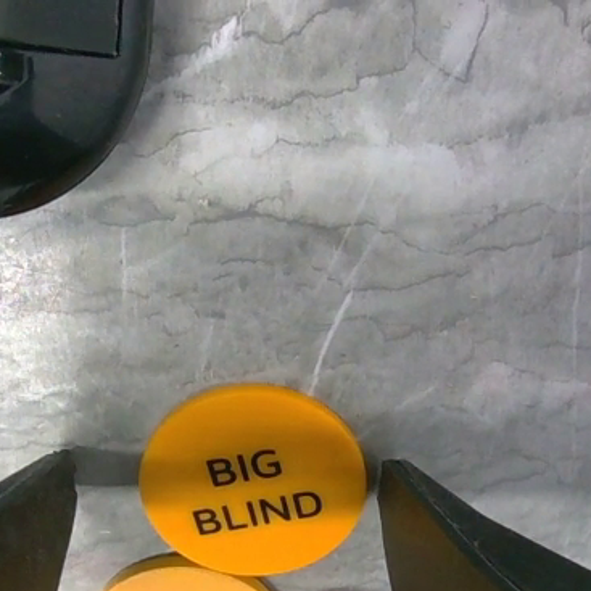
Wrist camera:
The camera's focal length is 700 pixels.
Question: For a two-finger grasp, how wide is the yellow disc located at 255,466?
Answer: 4.8 cm

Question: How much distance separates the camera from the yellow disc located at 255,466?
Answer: 14.8 cm

